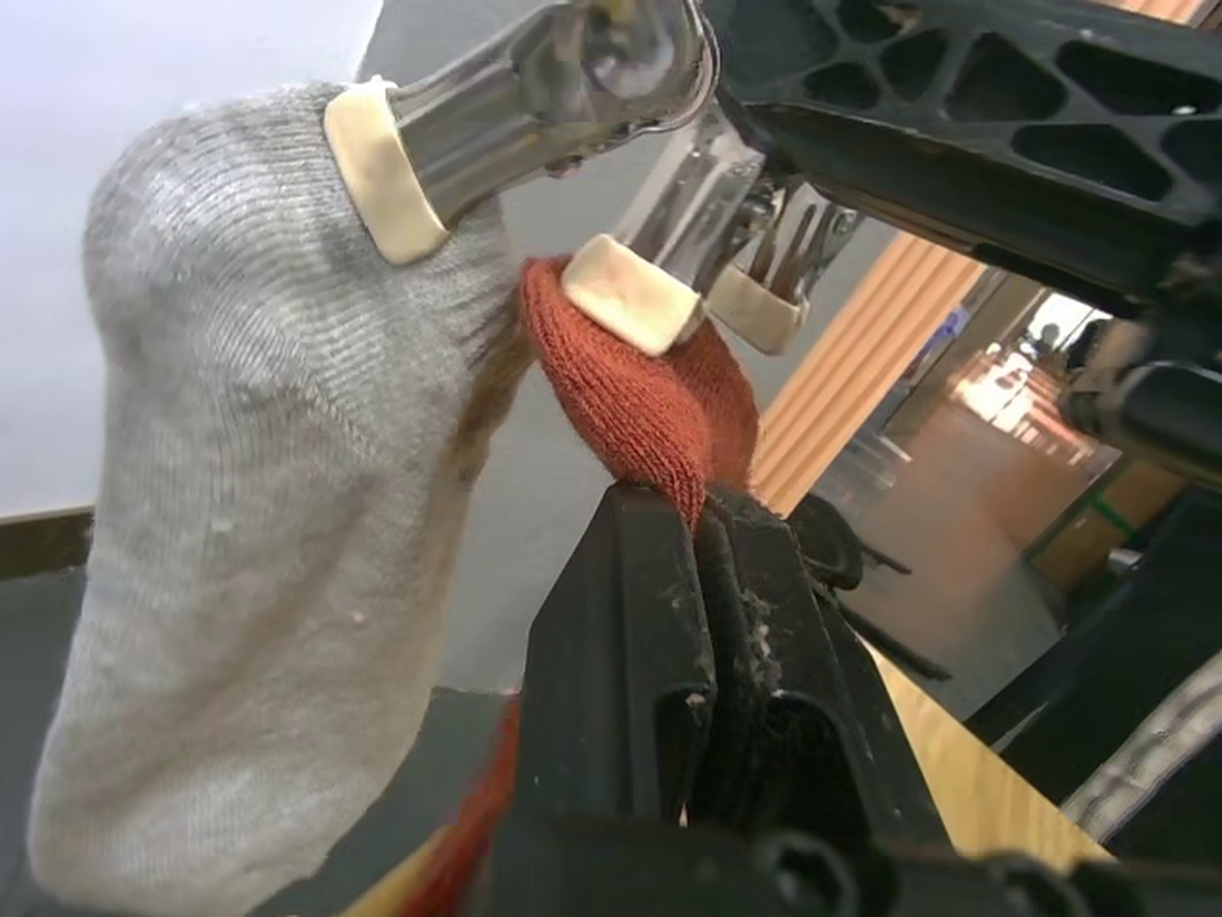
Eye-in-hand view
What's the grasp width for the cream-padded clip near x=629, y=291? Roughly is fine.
0.01 meters
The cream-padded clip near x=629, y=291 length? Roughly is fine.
0.02 meters
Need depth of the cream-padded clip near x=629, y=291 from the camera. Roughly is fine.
0.10 meters
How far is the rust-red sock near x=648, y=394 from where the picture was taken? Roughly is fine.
0.09 meters
